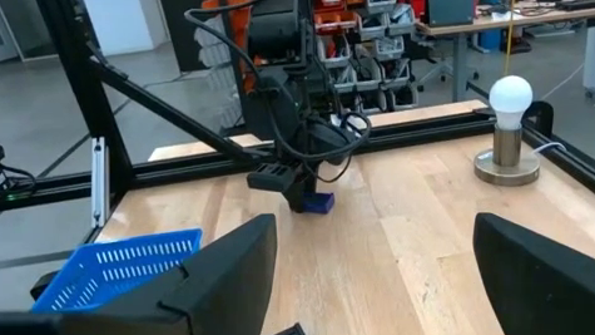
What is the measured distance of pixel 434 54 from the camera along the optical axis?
3544 millimetres

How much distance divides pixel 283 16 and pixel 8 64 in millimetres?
6680

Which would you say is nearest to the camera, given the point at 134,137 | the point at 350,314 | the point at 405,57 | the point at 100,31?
the point at 350,314

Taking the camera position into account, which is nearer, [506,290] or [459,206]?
[506,290]

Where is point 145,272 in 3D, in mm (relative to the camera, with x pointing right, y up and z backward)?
(-193, -135, -540)

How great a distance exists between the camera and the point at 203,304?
2.55 inches

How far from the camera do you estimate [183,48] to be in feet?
15.43

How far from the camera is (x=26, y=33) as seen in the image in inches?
226.63

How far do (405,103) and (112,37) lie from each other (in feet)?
14.94

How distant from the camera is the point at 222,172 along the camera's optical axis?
2.507 ft

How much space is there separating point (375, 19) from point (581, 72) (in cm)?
248.5

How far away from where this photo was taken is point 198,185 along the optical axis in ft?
2.46

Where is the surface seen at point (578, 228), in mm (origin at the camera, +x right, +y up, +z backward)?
(352, -77, -474)

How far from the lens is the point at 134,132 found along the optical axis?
3.48 meters

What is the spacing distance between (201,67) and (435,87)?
272.0 cm

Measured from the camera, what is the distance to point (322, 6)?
2226 mm

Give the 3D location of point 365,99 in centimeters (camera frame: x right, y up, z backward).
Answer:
(41.3, 41.0, -241.5)

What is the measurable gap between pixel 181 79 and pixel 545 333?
4932 millimetres

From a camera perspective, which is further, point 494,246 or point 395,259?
point 395,259

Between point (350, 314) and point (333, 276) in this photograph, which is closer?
point (350, 314)

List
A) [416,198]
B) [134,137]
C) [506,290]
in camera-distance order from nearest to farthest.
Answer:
1. [506,290]
2. [416,198]
3. [134,137]

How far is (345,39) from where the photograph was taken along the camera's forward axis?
2.27 meters

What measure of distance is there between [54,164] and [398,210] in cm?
316.8
